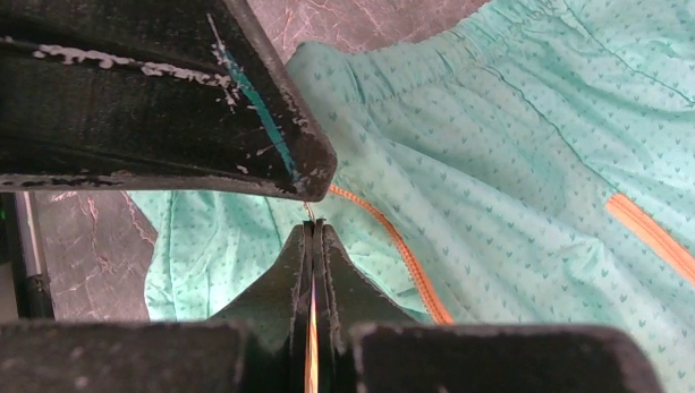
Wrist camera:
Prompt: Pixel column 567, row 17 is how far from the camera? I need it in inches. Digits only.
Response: 9.7

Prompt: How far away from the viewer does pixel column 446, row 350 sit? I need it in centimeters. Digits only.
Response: 3.4

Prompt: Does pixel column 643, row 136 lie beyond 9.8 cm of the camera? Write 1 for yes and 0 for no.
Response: 1

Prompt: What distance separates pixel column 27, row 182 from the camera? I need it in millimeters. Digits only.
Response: 78

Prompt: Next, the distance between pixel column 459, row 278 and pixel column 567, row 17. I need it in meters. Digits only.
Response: 0.145

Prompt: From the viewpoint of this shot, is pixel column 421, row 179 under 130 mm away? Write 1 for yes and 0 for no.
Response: 0

